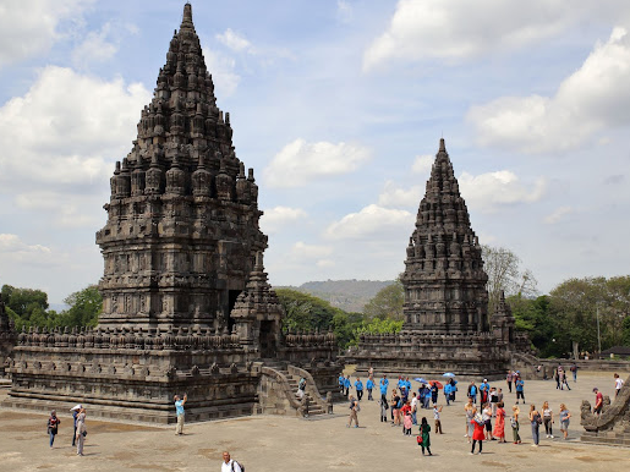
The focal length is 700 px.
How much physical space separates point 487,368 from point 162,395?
111ft

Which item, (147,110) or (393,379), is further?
(393,379)

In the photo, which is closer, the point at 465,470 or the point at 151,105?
the point at 465,470

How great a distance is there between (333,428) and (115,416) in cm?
1005

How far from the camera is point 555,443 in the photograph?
84.4ft

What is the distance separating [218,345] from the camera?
34.1m

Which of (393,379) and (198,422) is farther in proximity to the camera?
(393,379)

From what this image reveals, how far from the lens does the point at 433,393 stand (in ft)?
116

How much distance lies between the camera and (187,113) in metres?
42.6

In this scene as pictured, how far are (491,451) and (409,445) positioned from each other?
2.89 meters

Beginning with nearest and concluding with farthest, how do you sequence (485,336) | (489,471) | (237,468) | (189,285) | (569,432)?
(237,468) → (489,471) → (569,432) → (189,285) → (485,336)

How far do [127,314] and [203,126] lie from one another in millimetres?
12131

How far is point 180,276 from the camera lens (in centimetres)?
3827

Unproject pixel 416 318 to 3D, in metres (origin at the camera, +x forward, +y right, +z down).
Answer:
(64.64, 9.34, 7.60)

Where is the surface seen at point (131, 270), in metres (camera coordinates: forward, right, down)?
(39.54, -10.39, 1.97)

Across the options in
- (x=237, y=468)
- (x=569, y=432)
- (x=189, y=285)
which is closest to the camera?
(x=237, y=468)

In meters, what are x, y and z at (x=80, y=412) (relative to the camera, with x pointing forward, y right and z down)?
(22.72, -7.64, 5.75)

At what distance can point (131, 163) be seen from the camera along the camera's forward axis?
1654 inches

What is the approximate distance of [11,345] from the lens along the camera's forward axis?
59.6m

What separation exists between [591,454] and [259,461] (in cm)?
1107

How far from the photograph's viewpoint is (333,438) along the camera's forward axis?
26580 millimetres

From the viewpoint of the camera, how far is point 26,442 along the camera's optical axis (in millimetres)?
25571

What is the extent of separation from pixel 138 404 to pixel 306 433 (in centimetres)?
816
